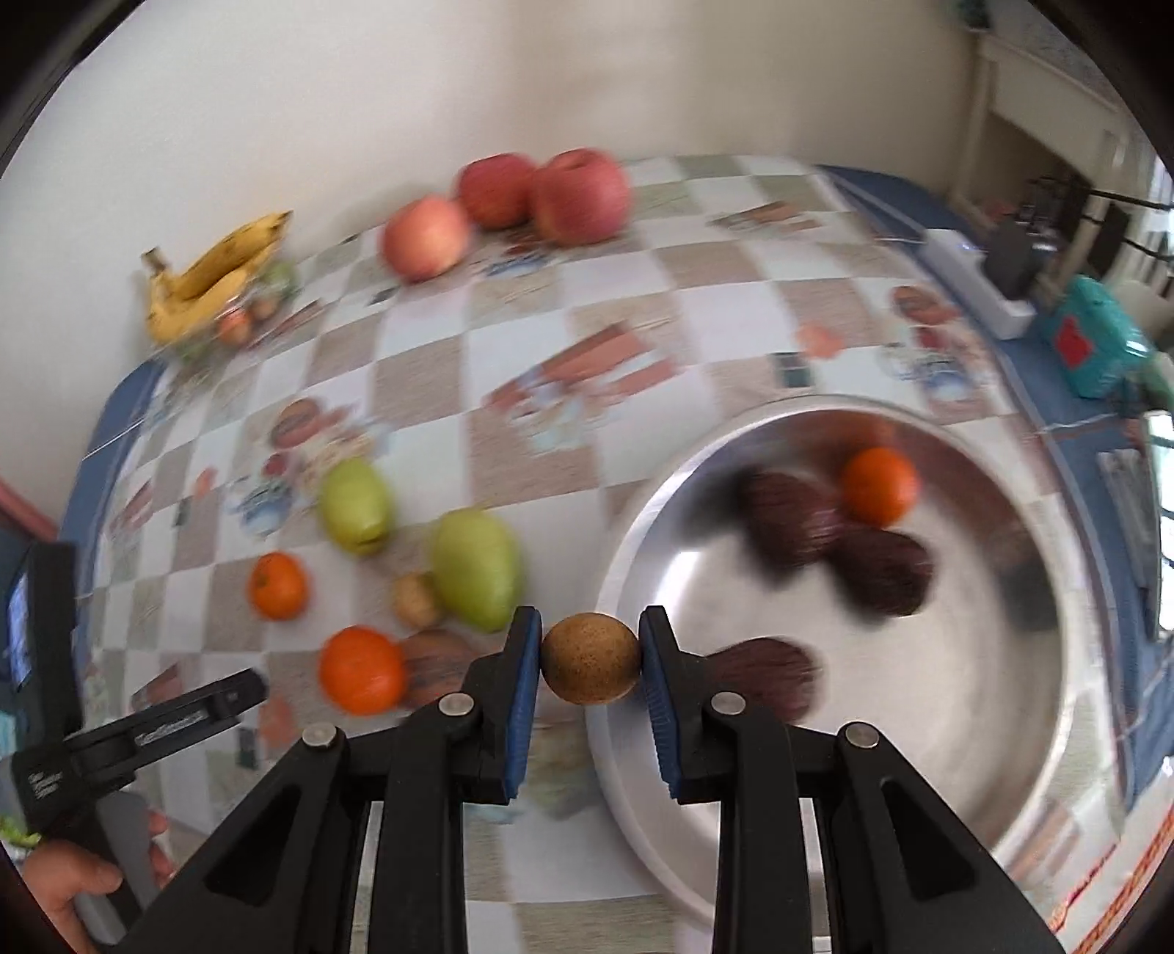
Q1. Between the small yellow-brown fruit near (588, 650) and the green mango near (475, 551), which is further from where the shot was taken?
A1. The green mango.

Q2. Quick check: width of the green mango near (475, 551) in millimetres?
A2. 37 millimetres.

